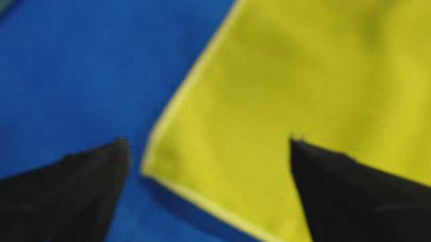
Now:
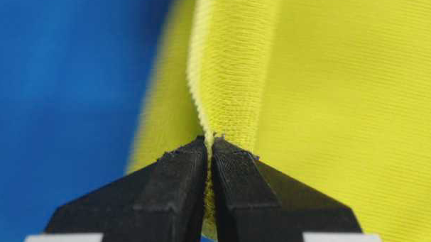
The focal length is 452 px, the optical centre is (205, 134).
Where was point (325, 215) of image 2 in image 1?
on the gripper
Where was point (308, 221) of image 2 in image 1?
on the gripper
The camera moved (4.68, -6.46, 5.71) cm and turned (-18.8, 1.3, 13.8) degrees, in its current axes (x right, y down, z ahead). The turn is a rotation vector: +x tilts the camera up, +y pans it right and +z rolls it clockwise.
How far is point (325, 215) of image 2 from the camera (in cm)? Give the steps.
Match in image 1: it moves with the camera, so can't triangulate
Estimated depth ≈ 7.7 cm
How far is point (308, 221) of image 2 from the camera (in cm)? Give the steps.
Match in image 1: it moves with the camera, so can't triangulate
Estimated depth ≈ 7.5 cm
